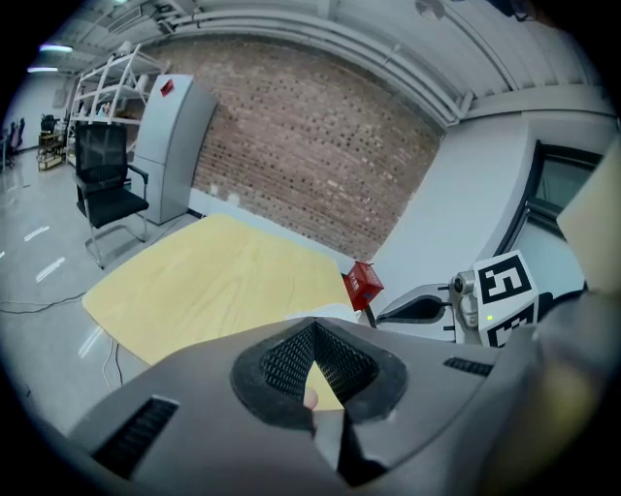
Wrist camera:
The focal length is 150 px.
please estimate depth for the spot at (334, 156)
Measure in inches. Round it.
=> 55 in.
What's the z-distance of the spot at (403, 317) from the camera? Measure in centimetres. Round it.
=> 17 cm.
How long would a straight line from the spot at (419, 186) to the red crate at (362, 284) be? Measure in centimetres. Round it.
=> 144 cm.
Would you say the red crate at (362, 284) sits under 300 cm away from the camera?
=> Yes.
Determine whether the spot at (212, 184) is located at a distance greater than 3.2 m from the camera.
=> No.
